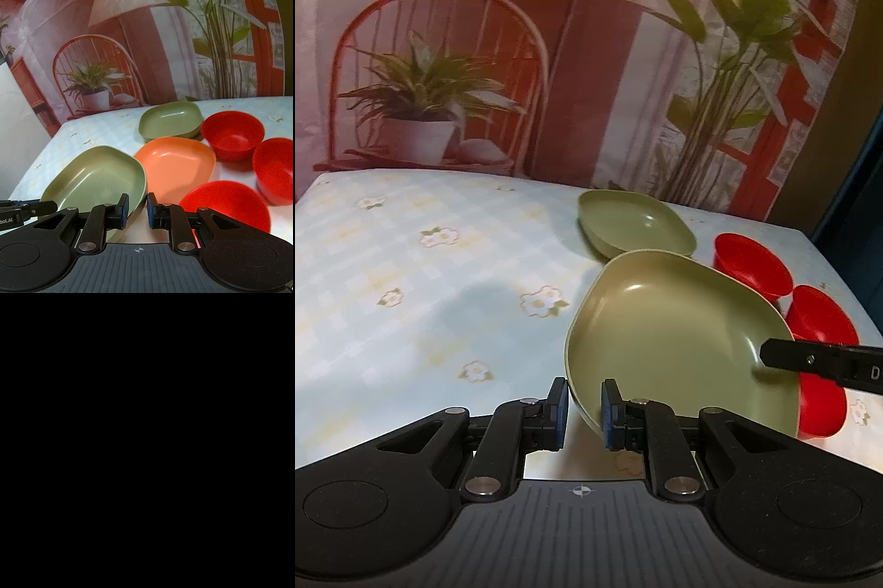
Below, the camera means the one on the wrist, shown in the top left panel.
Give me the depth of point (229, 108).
40.4 cm.
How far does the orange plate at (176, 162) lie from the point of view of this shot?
30.3 cm.
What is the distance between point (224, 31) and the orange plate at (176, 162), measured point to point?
40.3 cm.
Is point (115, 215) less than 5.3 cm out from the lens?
Nope.
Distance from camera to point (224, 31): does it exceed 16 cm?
Yep.
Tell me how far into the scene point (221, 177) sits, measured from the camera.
25.8 cm.
